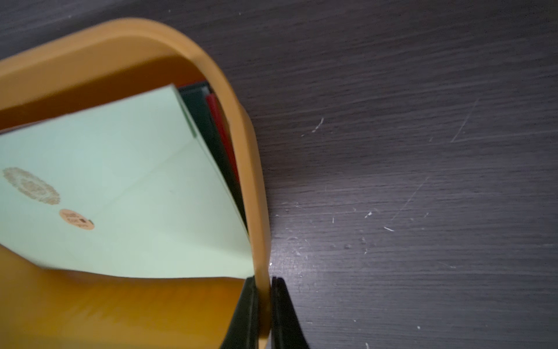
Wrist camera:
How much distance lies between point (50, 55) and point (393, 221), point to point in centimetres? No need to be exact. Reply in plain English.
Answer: Around 20 cm.
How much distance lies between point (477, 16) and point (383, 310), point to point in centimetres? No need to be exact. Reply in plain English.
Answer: Around 19 cm.
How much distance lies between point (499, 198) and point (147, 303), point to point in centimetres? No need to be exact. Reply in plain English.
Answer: Around 25 cm.
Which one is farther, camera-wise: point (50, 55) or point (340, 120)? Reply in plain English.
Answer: Point (340, 120) is the more distant one.
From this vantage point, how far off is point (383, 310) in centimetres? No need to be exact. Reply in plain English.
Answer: About 15 cm.
